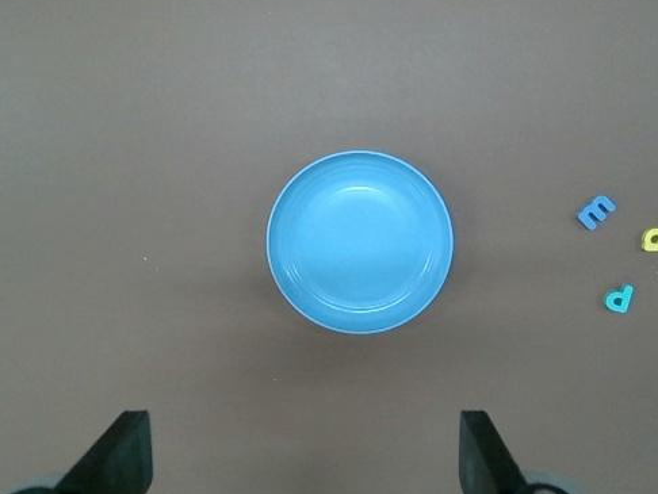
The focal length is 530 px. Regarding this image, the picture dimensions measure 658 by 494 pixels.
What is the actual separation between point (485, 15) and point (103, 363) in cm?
57.4

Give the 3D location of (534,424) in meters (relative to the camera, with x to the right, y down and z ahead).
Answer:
(0.235, 0.203, 0.603)

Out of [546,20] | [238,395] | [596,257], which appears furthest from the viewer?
[238,395]

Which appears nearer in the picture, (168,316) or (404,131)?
(404,131)

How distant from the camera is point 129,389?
24.55 inches

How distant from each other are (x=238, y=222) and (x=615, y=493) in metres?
0.54

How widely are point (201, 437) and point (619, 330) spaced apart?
19.49 inches

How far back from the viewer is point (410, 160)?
560 mm

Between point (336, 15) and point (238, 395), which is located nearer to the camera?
point (336, 15)

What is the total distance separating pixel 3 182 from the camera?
1.933 ft

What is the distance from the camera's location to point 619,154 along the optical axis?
54.6 cm

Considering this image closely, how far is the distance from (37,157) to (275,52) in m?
0.29

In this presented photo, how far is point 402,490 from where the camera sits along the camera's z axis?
2.056 ft

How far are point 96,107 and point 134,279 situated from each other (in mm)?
194

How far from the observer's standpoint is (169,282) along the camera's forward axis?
0.60 m

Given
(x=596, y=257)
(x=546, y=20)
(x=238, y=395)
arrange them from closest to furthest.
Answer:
1. (x=546, y=20)
2. (x=596, y=257)
3. (x=238, y=395)

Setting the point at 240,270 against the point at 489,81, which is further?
the point at 240,270

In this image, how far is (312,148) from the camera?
0.56m

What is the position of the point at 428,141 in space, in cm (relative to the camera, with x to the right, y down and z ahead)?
(10.6, -11.3, 55.5)

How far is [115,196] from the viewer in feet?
1.92

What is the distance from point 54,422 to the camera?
2.088ft

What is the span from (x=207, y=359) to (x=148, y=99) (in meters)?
0.30

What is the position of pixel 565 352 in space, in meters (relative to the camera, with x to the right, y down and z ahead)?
(0.266, 0.118, 0.587)
